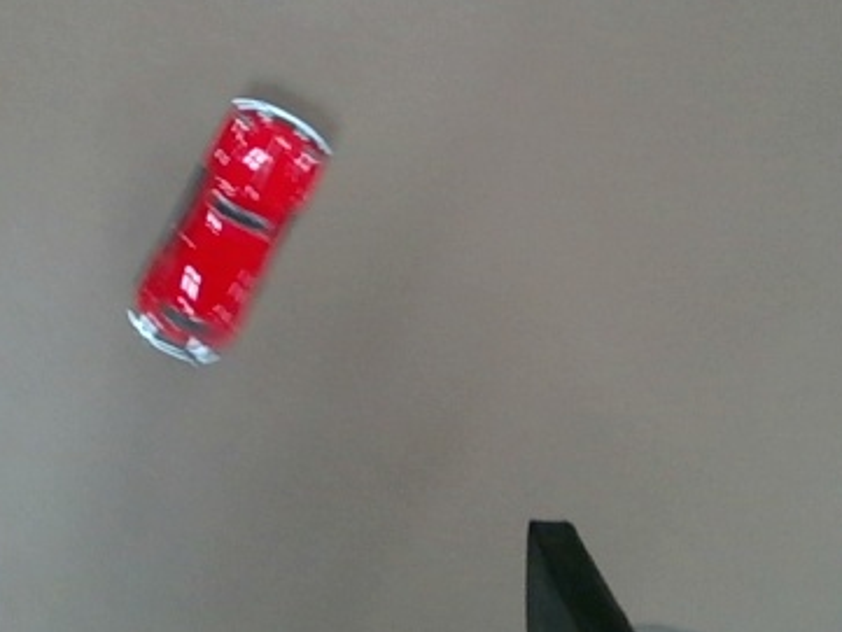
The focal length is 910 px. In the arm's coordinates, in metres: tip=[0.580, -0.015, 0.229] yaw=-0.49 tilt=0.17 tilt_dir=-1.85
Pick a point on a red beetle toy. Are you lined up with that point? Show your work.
Red beetle toy: at (264, 157)
Spot straight below the gripper: (277, 218)
Gap right in the picture ≈ -0.004 m
Gap up in the picture ≈ 0.025 m
Picture right, in the arm's axes = (cos(yaw), sin(yaw)) = (cos(-0.49), sin(-0.49)) = (0.882, -0.471)
Picture up, in the arm's axes = (-sin(yaw), cos(yaw)) = (0.471, 0.882)
Move = gap right × picture right + gap up × picture up = -0.004 × (0.882, -0.471) + 0.025 × (0.471, 0.882) = (0.008, 0.024) m
Target = tip + move = (0.580, -0.015) + (0.008, 0.024) = (0.588, 0.009) m
Length of the move = √(0.008² + 0.024²) = 0.025 m
Lined up (within 0.02 m)? 0.025 ≥ 0.02, so no
